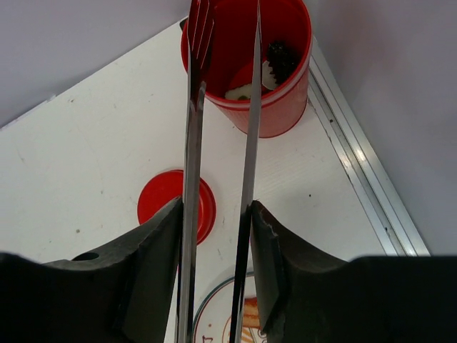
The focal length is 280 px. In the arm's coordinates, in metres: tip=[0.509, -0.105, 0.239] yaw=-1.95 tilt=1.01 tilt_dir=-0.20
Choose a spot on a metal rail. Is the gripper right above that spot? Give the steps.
Metal rail: pixel (358, 153)
Spot straight below the gripper: (269, 205)
Error right in the picture ~ 0.109 m
Error up in the picture ~ 0.065 m
Picture right, in the arm's axes = (cos(yaw), sin(yaw)) = (cos(-1.95), sin(-1.95)) = (-0.370, -0.929)
Picture up, in the arm's axes = (-sin(yaw), cos(yaw)) = (0.929, -0.370)
Move = error right * picture right + error up * picture up = 0.109 * (-0.370, -0.929) + 0.065 * (0.929, -0.370) = (0.020, -0.125) m
New position = tip + move = (0.509, -0.105) + (0.020, -0.125) = (0.529, -0.230) m
Length of the move = sqrt(0.020**2 + (-0.125)**2) = 0.127 m
Lined up (within 0.02 m)? 0.127 >= 0.02, so no
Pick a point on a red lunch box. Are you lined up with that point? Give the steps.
Red lunch box: pixel (246, 71)
Spot straight below the gripper: (269, 205)
Error right in the picture ~ -0.027 m
Error up in the picture ~ 0.175 m
Picture right, in the arm's axes = (cos(yaw), sin(yaw)) = (cos(-1.95), sin(-1.95)) = (-0.370, -0.929)
Picture up, in the arm's axes = (-sin(yaw), cos(yaw)) = (0.929, -0.370)
Move = error right * picture right + error up * picture up = -0.027 * (-0.370, -0.929) + 0.175 * (0.929, -0.370) = (0.173, -0.040) m
New position = tip + move = (0.509, -0.105) + (0.173, -0.040) = (0.682, -0.145) m
Length of the move = sqrt(0.173**2 + (-0.040)**2) = 0.178 m
Lined up (within 0.02 m)? 0.178 >= 0.02, so no
